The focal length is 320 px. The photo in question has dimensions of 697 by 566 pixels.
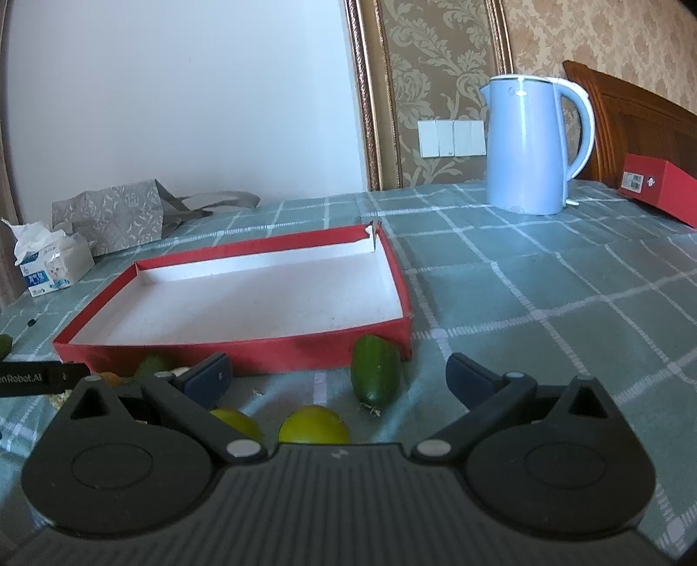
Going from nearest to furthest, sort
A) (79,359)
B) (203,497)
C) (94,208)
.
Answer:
(203,497) → (79,359) → (94,208)

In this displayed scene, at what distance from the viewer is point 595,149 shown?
0.638m

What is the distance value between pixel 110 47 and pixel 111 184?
442 millimetres

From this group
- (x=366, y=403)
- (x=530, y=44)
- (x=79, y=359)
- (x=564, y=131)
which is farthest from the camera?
(x=530, y=44)

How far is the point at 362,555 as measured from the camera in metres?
0.032

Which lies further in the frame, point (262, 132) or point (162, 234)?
point (262, 132)

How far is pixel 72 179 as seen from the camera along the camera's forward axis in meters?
0.750

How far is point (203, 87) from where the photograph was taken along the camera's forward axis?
69.6 cm

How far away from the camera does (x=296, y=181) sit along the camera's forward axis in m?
0.822

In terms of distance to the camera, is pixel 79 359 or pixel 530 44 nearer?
pixel 79 359

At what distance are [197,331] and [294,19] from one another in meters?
0.797

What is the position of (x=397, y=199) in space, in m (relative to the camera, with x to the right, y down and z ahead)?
(0.112, -0.146, 0.597)

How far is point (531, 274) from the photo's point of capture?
11.57 inches

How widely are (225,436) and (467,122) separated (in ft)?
2.691

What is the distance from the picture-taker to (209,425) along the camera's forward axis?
0.064 m

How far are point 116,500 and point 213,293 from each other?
319 mm

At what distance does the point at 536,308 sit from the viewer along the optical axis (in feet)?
0.800

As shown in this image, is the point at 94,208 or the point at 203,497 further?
the point at 94,208

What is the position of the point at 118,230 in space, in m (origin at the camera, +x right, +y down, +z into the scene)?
(-0.425, -0.090, 0.523)

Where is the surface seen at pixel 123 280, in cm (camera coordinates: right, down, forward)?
(-26.7, 0.5, 34.3)

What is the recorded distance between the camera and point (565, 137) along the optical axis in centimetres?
40.9

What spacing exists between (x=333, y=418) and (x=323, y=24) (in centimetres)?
87.1

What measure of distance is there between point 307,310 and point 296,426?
0.148 m
